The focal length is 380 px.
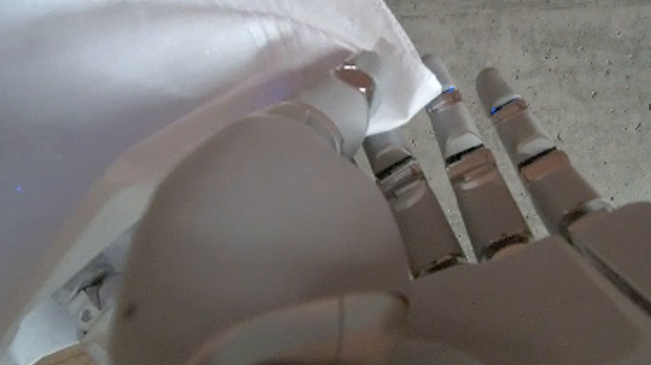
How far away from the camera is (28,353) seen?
0.686 feet

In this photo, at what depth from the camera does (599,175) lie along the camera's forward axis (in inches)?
24.51

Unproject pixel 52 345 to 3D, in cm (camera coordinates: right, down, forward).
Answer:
(-13.3, 7.4, 21.9)

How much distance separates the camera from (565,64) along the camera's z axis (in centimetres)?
63.8

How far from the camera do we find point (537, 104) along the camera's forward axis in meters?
0.65

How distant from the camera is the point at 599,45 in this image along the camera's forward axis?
0.62m

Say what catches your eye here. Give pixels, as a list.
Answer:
- cloth [51,54]

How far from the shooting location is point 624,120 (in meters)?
0.61

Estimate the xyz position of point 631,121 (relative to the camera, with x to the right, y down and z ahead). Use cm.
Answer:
(54.5, -9.9, 60.6)

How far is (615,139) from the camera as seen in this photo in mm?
614

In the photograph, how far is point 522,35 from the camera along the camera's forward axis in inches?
26.01
